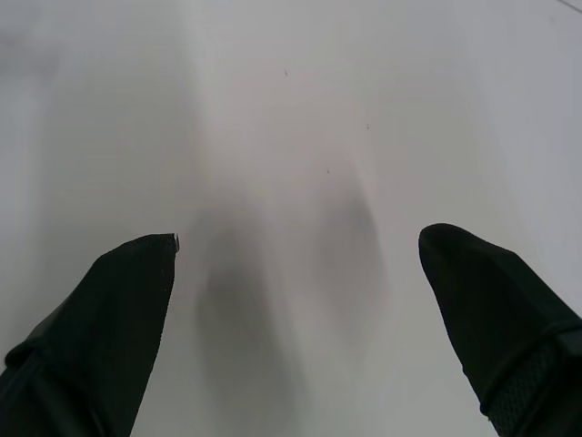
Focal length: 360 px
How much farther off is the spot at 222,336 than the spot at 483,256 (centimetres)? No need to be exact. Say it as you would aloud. four centimetres
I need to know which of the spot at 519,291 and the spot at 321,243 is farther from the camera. the spot at 321,243
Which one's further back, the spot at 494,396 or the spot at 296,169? the spot at 296,169
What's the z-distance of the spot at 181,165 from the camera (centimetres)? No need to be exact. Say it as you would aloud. twelve centimetres
